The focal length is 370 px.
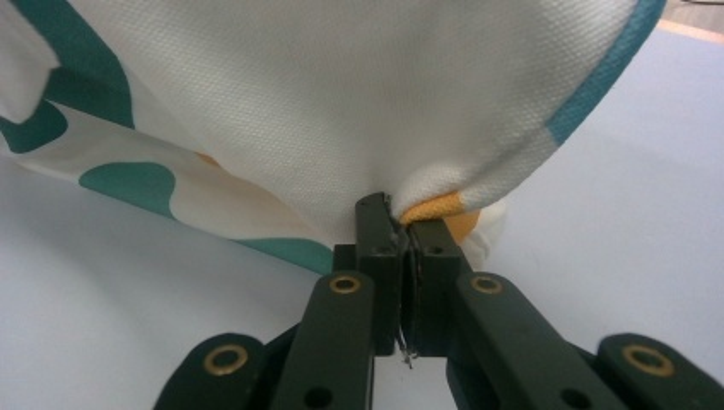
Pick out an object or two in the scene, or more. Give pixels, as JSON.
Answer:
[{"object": "bag", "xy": [342, 103]}]

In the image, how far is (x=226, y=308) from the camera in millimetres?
166

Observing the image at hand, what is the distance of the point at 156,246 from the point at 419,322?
0.156m

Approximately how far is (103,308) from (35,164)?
0.101 metres

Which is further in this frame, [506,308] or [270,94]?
[270,94]

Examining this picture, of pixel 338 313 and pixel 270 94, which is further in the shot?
pixel 270 94

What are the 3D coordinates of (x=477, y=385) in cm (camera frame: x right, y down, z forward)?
(2.0, 3.2, 6.5)

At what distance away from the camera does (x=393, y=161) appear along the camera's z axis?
10.7cm

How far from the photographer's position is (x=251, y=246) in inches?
7.10

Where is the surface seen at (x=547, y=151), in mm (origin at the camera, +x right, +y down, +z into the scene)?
(40, -12, 81)

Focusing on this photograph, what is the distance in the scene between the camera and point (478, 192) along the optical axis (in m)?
0.090

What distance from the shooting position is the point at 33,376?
15.2cm

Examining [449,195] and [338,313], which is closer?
[338,313]

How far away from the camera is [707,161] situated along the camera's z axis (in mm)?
203

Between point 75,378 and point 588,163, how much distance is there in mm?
267

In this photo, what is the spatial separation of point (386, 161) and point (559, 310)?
11.0 cm

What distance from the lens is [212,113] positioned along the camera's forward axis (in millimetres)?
109

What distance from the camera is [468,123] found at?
0.085 m
